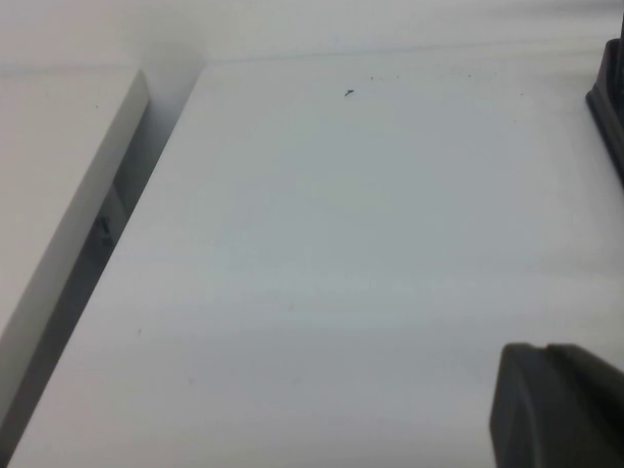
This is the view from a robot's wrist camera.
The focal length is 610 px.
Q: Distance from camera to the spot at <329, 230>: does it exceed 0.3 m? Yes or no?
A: yes
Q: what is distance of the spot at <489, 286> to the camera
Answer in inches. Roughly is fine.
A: 13 in
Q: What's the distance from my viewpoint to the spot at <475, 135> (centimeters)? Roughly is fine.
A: 44 cm
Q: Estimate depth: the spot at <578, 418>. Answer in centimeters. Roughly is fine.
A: 8 cm
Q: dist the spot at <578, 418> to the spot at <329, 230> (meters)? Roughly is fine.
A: 0.31 m
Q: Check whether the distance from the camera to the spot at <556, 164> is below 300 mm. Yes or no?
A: no
